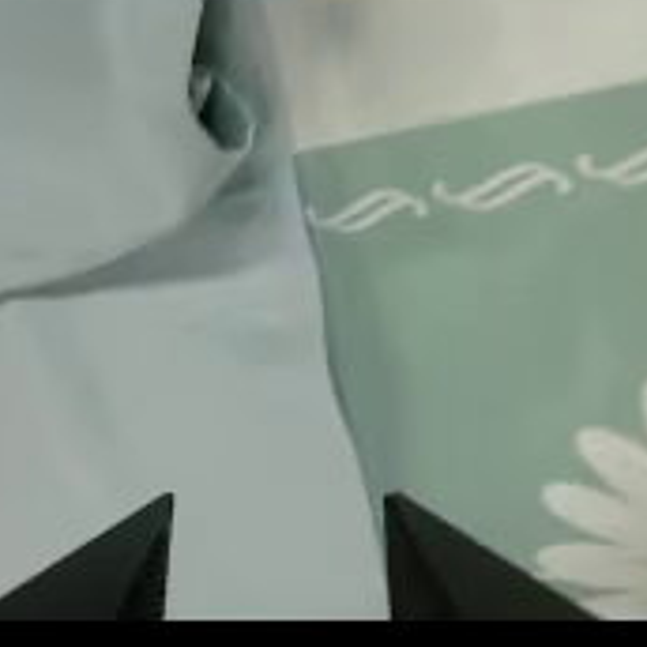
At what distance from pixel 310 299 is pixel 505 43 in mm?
80

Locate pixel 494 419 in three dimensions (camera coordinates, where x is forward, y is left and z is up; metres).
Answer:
(0.233, -0.046, -0.026)

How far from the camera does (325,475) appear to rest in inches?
9.82

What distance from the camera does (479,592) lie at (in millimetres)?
142

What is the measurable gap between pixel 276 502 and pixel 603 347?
0.103 metres

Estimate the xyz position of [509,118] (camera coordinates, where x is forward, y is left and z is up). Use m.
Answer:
(0.203, -0.043, 0.047)

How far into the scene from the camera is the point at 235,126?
0.222 meters

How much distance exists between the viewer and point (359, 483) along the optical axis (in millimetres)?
247

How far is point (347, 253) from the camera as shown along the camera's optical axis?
227 mm

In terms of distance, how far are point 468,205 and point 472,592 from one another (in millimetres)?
103

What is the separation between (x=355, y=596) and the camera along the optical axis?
0.846 feet

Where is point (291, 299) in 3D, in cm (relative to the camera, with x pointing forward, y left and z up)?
(23.5, 0.9, 0.7)

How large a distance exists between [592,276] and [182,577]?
6.19 inches

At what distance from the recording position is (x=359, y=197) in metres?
0.221

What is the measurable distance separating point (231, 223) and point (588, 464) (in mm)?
114

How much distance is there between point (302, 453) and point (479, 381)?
55 mm

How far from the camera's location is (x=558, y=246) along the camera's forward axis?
0.212 metres

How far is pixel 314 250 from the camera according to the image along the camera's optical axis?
229mm
